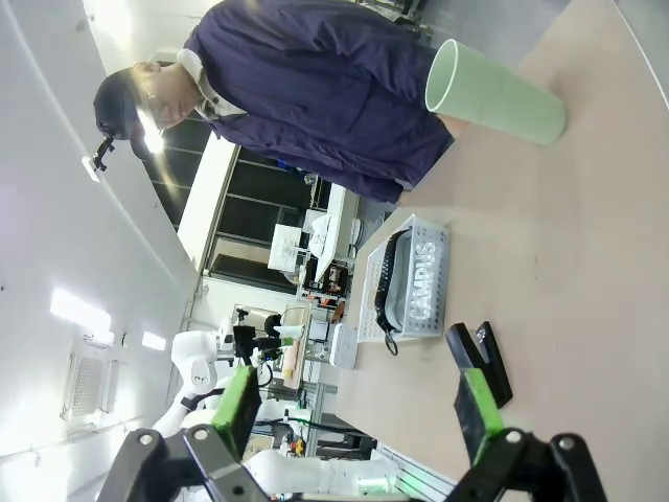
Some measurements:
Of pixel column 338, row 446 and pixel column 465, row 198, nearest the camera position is pixel column 465, row 198.
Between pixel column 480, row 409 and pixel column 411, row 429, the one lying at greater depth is pixel column 411, row 429.
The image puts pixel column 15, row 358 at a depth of 1648 mm.
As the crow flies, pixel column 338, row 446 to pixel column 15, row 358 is 2262 mm.
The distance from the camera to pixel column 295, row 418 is 2348 mm.
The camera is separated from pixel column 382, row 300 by 646 mm.
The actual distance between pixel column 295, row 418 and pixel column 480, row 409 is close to 2480 mm.
